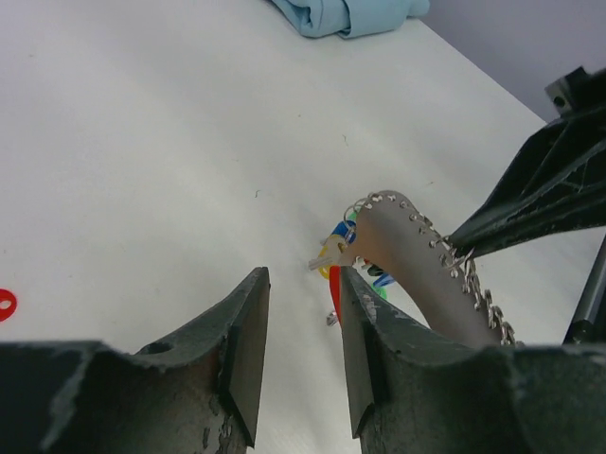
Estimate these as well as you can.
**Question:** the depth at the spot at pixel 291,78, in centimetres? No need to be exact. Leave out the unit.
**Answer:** 44

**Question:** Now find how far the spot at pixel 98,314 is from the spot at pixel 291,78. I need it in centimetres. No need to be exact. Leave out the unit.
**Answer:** 33

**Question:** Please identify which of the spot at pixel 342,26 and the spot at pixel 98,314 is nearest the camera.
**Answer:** spot at pixel 98,314

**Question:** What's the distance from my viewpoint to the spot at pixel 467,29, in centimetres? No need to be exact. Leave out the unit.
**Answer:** 64

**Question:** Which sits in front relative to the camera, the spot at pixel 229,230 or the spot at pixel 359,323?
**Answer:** spot at pixel 359,323

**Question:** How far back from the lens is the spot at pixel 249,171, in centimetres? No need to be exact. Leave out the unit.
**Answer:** 35

